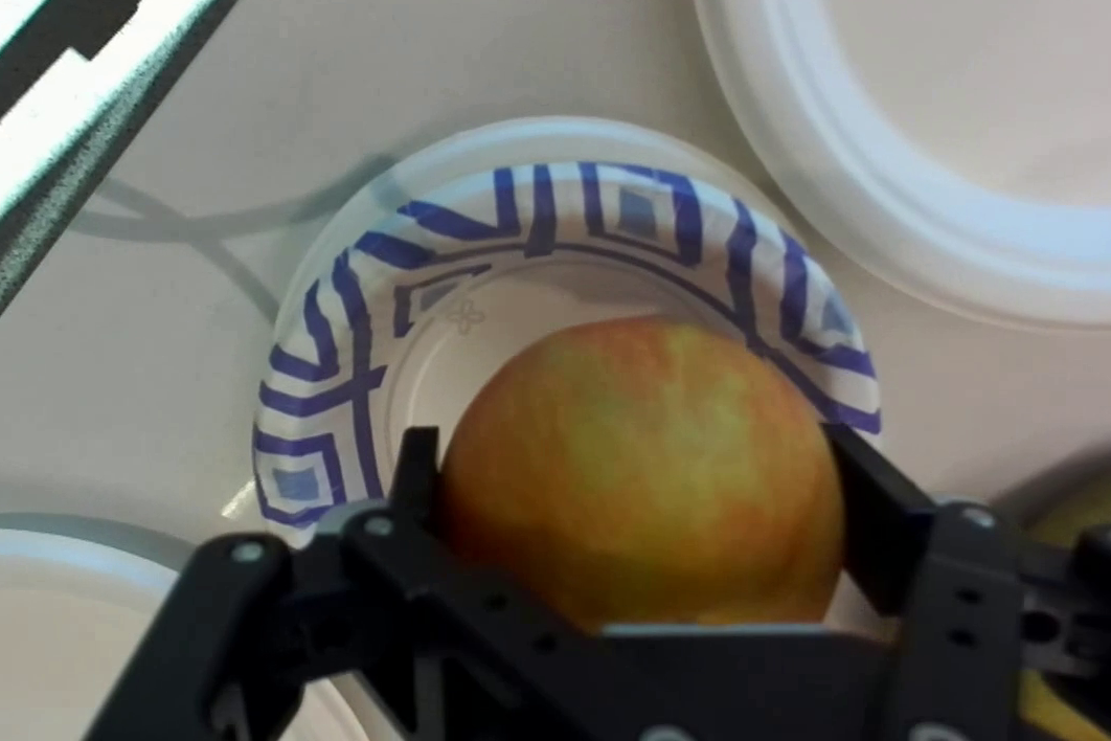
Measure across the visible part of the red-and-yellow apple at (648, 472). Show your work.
Actual span ≈ 6.9 cm
Edges: (442, 480), (835, 465)
Span in pixels = √((835 - 442)² + (480 - 465)²) = 393 px
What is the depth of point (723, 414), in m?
0.126
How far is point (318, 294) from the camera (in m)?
0.178
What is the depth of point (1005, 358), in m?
0.212
